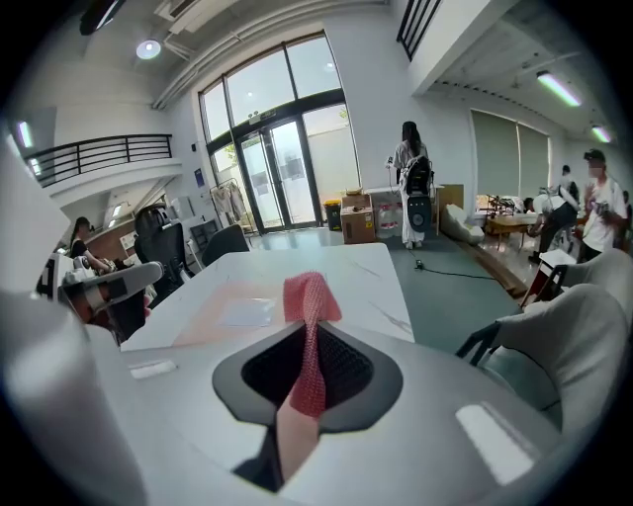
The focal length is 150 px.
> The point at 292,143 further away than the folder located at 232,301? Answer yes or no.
Yes
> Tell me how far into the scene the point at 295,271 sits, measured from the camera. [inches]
It's about 16.1 in away.
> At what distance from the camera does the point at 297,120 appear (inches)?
Its depth is about 94.4 in.
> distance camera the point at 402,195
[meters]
Maybe 1.592 m.
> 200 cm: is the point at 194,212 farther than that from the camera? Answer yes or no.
Yes
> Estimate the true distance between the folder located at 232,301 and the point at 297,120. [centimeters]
Straight line: 337.1 cm.
